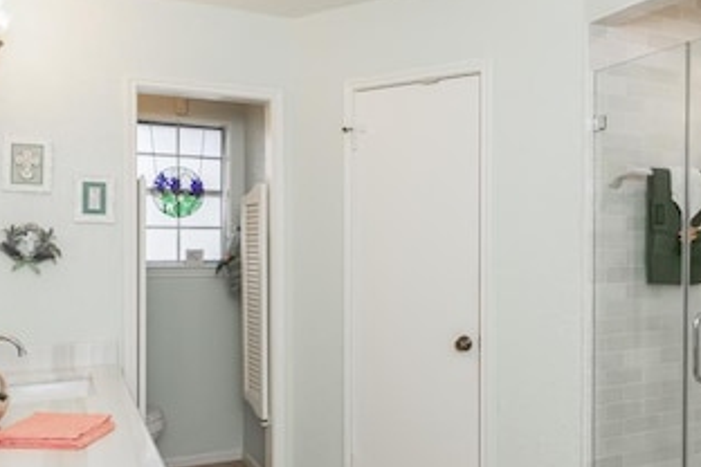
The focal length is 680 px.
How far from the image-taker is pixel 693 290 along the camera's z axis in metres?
2.66

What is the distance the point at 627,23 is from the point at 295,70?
1520mm

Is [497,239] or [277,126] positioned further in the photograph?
[277,126]

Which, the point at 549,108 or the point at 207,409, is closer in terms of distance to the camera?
the point at 549,108

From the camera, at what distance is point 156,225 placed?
4.11m

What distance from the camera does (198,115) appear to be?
419 cm

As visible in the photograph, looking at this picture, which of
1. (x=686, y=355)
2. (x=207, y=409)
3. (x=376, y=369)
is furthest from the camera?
(x=207, y=409)

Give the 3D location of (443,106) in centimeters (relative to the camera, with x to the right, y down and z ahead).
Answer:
(40, -54, 288)

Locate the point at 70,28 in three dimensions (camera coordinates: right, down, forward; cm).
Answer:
(-118, -87, 295)

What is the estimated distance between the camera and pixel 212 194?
4.24 metres

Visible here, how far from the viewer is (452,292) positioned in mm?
2845

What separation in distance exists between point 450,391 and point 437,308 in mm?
355

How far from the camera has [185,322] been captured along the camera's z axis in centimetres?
409

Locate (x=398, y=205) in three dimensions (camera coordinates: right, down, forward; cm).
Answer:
(22, -12, 299)

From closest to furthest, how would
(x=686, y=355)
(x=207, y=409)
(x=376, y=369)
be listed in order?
(x=686, y=355)
(x=376, y=369)
(x=207, y=409)

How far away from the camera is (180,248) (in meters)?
4.15

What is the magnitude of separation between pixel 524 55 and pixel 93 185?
1.88 meters

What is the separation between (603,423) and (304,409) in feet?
4.60

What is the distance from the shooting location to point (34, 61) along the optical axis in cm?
289

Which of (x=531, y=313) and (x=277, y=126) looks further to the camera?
(x=277, y=126)

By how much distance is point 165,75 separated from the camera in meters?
3.11

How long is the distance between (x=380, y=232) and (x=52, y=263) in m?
1.40

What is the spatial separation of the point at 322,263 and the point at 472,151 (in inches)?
35.4
